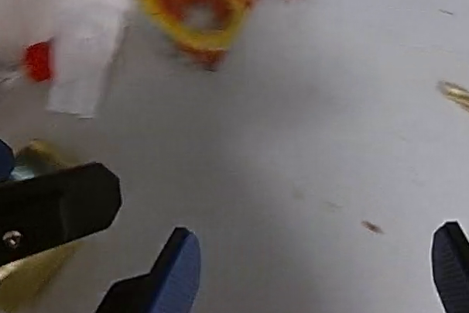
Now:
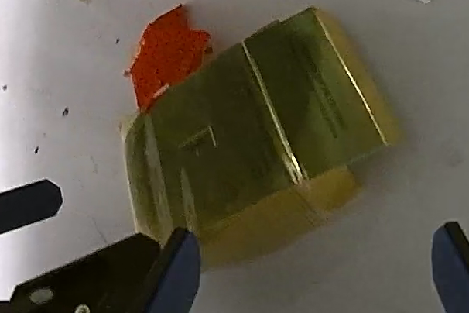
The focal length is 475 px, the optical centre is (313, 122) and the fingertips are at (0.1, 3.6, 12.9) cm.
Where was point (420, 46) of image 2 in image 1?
[94, 140]
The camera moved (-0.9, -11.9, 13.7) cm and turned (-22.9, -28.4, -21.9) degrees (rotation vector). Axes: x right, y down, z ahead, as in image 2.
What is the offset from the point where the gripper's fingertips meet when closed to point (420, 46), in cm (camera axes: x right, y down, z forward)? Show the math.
In image 1: (94, 140)
Lens distortion: large, but it mostly cancels out here
Corrected for the turn = (94, 140) rotated by (22.9, 28.4, 21.9) degrees = (380, -90)
Disparity in y = -90 - 46 = -136 px
Pixels from centre = -90 - 122 = -212 px
Depth = (focal length · move down - pixels from centre · move ahead) / disparity = (475 · (-11.9) - (-212) · 13.7) / (-136) = (-5652.5 - (-2904.4)) / (-136) = -2748.1 / (-136) = 20.2 cm
Right of the camera ≈ 4.7 cm
Down from the camera ≈ -3.3 cm
Offset = (right, down, depth) - fingertips = (4.7, -3.3, 20.2) - (0.1, 3.6, 12.9) = (4.6, -6.9, 7.3) cm
Between the fingers? no
